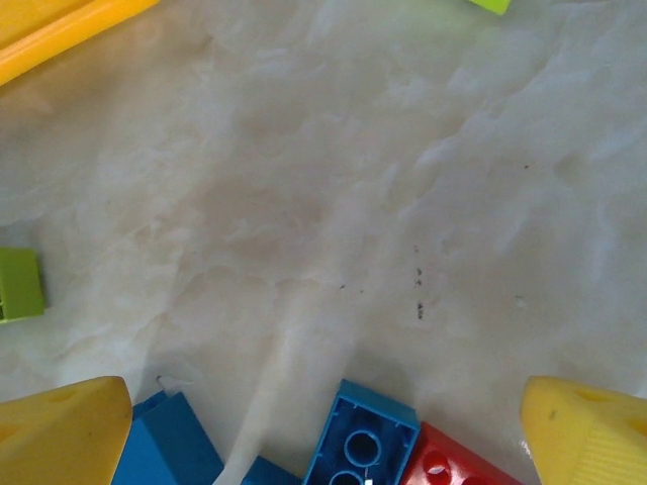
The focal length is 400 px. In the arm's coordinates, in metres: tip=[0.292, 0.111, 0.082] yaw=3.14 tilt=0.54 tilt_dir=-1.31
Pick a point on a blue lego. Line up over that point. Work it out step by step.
Blue lego: at (369, 433)
Spot straight below the gripper: (352, 342)
Error right in the image ≈ 0.007 m
Error up in the image ≈ -0.028 m
Image right, in the arm's axes = (cos(yaw), sin(yaw)) = (cos(3.14), sin(3.14)) = (-1.000, 0.002)
Image up, in the arm's axes = (-sin(yaw), cos(yaw)) = (-0.002, -1.000)
Move = error right × image right + error up × image up = 0.007 × (-1.000, 0.002) + (-0.028) × (-0.002, -1.000) = (-0.007, 0.028) m
Goal = tip + move = (0.292, 0.111) + (-0.007, 0.028) = (0.285, 0.139) m
Length of the move = √((-0.007)² + 0.028²) = 0.029 m
Lined up before the move (within 0.02 m)? 0.029 ≥ 0.02, so no
